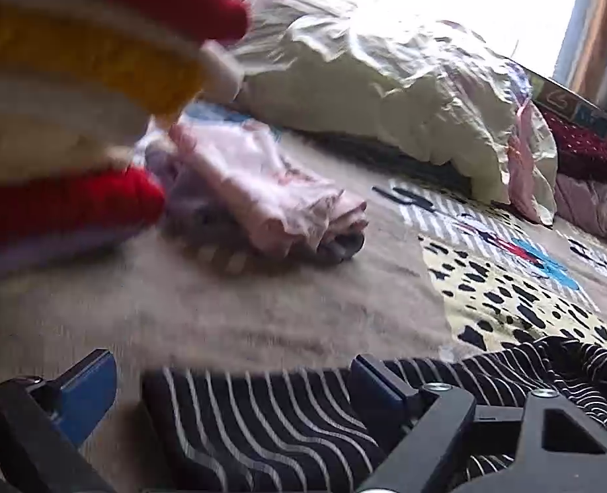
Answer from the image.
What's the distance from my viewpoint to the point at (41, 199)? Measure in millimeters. 256
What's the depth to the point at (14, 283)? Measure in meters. 0.249
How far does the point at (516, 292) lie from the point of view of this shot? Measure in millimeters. 577
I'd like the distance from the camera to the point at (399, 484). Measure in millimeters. 67
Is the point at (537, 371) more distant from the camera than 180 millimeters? Yes.
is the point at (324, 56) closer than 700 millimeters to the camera No.
